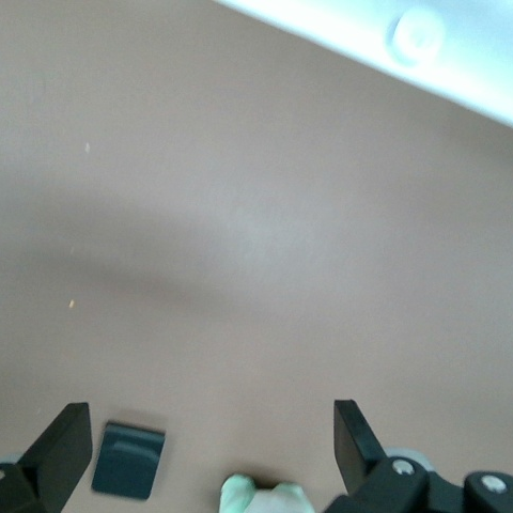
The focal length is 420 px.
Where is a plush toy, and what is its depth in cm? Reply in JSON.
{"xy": [241, 497], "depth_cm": 46.7}
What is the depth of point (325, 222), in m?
0.49
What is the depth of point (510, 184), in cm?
50.2
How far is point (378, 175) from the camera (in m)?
0.49
